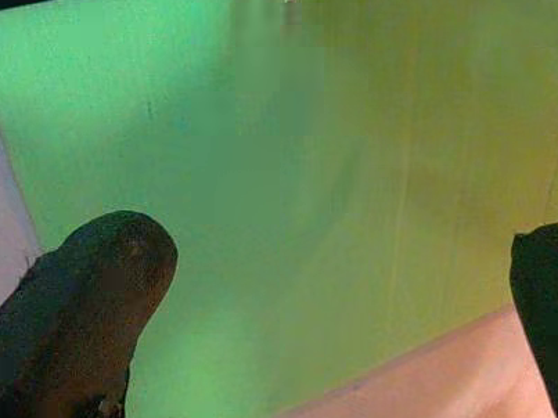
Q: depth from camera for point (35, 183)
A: 18.9 cm.
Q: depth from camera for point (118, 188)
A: 20.3 cm.
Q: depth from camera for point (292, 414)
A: 32.8 cm.
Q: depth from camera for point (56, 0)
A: 16.4 cm.
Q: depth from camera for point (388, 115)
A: 24.1 cm.
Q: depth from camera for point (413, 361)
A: 36.2 cm.
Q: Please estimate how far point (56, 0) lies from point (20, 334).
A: 12.9 cm.
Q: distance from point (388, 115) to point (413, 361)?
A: 18.8 cm.
